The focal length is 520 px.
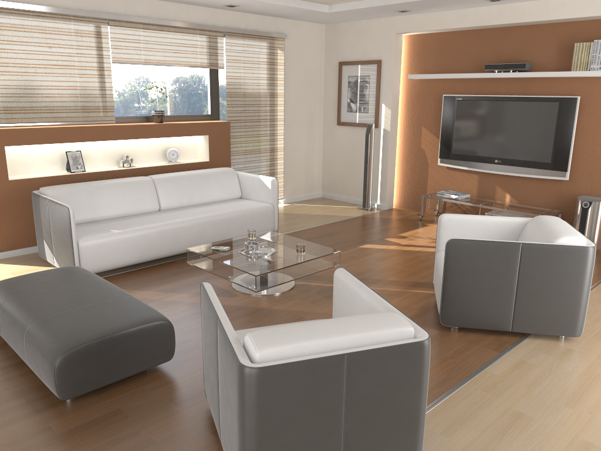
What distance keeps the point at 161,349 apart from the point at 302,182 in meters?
5.05

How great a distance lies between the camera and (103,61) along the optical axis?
5342 mm

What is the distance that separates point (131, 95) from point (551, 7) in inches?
180

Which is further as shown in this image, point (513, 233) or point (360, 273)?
point (360, 273)

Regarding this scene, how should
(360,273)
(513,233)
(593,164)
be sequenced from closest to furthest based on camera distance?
1. (513,233)
2. (360,273)
3. (593,164)

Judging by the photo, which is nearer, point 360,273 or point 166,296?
point 166,296

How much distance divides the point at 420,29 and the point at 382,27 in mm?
588

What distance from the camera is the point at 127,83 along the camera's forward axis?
19.2ft

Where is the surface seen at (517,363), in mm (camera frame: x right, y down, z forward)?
(1303, 825, 3119)

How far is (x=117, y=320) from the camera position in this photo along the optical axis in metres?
2.82

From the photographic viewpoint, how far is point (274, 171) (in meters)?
7.27

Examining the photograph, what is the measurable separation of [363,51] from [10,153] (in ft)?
14.8

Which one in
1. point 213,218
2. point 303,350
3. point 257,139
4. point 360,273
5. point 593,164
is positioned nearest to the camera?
point 303,350

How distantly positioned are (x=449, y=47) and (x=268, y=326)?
16.5ft

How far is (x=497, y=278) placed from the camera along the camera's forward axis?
3.34m

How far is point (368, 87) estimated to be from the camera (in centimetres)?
709

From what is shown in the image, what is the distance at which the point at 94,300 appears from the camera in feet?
10.1

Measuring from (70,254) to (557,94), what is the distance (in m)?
5.13

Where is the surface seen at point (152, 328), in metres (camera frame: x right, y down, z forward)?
(-0.81, 0.56, 2.85)

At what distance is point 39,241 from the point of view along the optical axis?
4752 mm

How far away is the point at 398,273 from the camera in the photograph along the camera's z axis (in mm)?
4645

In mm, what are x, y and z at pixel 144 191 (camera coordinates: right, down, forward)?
(-1563, -337, 5201)

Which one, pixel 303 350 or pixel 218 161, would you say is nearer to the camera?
pixel 303 350
